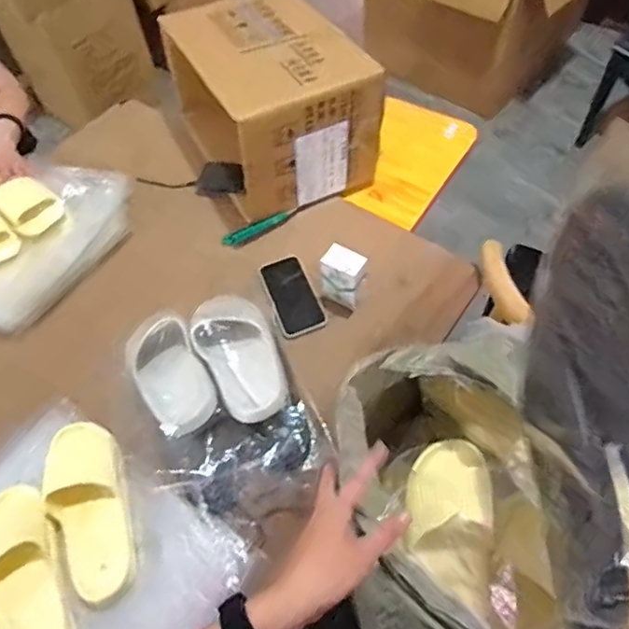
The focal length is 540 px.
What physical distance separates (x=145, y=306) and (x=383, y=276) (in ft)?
1.593

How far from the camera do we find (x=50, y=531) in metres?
0.734

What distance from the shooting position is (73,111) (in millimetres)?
2018

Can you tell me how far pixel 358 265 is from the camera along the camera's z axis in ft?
2.769

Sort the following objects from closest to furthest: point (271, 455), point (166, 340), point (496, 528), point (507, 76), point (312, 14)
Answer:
point (496, 528), point (271, 455), point (166, 340), point (312, 14), point (507, 76)

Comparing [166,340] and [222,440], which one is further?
[166,340]

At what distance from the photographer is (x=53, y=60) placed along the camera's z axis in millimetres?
1850

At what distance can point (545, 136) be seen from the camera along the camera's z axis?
1993 mm

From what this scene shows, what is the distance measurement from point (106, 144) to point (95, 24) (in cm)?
95.1

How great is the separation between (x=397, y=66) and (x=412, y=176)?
1084 millimetres

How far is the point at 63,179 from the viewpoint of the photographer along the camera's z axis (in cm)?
104.4

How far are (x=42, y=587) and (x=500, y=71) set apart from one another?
2040 mm

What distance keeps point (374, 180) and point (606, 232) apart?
722 millimetres

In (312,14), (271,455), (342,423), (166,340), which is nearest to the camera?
(342,423)

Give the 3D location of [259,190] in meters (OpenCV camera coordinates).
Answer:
(-0.096, -0.220, 0.949)

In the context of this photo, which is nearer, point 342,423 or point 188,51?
point 342,423

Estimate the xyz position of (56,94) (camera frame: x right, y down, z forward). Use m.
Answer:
(-0.938, -0.801, 1.947)

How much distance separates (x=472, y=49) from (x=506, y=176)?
0.488m

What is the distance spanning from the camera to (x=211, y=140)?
4.004 feet

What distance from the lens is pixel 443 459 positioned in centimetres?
68.3

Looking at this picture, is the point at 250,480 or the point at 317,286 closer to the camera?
the point at 250,480

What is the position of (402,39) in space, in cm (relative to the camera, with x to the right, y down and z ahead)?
(33.5, -104.4, 200.2)

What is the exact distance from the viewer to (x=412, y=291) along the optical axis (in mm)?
928
